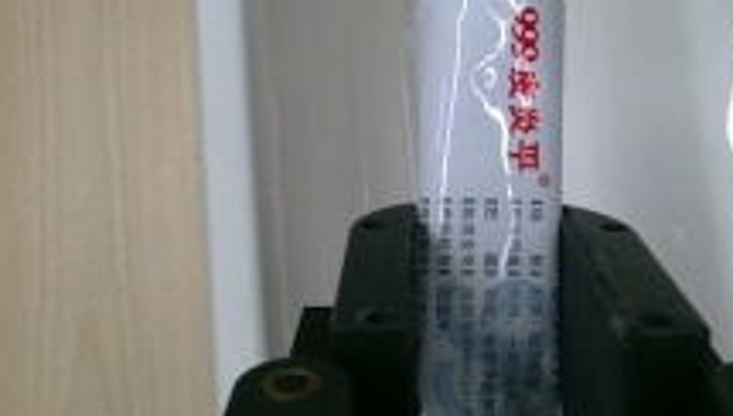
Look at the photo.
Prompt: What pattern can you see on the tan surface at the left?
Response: Wood grain

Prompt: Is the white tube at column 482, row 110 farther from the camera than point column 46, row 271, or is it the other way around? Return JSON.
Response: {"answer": "point column 46, row 271"}

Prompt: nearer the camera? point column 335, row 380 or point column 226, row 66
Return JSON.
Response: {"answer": "point column 335, row 380"}

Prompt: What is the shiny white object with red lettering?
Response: A tube of ointment or cream

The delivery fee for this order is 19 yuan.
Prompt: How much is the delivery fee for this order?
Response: 19 yuan

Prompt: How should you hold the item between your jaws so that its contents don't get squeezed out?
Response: Grip it gently, with only enough force to keep it from slipping.

